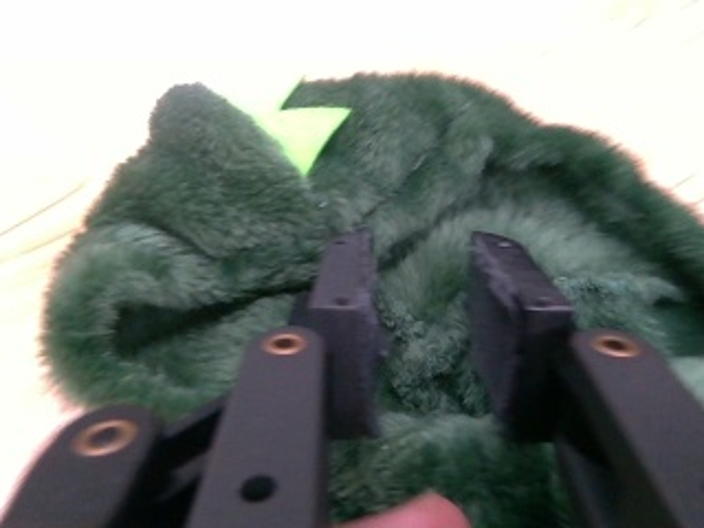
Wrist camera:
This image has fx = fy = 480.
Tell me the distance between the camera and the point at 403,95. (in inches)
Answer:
Approx. 4.2 inches.
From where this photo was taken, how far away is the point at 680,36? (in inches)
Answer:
Approx. 7.5 inches.
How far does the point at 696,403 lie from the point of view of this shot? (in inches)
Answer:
Approx. 2.2 inches.
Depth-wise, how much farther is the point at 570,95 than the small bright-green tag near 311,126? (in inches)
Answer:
Approx. 2.4 inches.
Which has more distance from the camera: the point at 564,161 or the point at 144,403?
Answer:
The point at 564,161.
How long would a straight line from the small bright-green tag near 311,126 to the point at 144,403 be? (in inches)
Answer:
Approx. 2.5 inches.
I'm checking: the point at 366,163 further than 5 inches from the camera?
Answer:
No.
